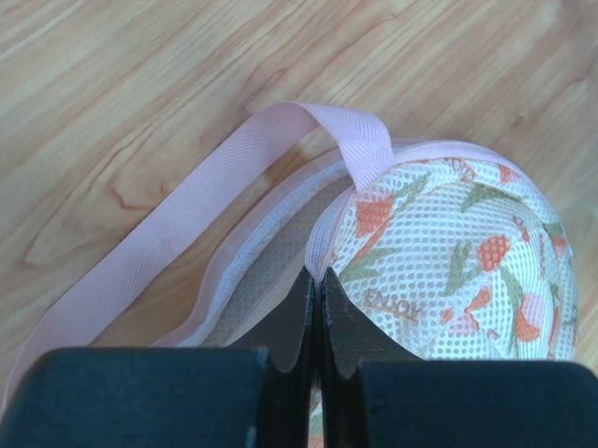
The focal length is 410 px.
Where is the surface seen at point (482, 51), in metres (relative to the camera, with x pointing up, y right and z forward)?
(0.092, 0.098, 0.211)

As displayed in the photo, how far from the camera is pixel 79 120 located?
15.6cm

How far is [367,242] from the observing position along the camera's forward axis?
148 millimetres

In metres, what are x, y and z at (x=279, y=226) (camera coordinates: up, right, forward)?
(-0.001, -0.008, 0.163)

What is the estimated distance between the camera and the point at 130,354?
3.4 cm

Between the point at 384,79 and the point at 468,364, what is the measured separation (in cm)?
18.3

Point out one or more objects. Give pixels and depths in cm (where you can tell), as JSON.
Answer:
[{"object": "mesh", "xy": [317, 275]}, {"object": "bag", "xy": [459, 261], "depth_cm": 16.0}]

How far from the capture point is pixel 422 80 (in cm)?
20.1

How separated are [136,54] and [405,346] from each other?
153 mm

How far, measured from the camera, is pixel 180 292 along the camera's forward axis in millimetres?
174

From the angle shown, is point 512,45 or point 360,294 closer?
point 360,294

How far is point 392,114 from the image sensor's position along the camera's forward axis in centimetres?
19.7

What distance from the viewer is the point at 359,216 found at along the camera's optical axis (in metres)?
0.146

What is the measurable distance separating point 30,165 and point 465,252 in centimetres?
16.9

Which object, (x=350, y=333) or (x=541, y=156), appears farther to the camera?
(x=541, y=156)

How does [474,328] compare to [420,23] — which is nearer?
[474,328]

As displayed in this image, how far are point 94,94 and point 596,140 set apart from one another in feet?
0.922

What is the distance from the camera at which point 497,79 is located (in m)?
0.216
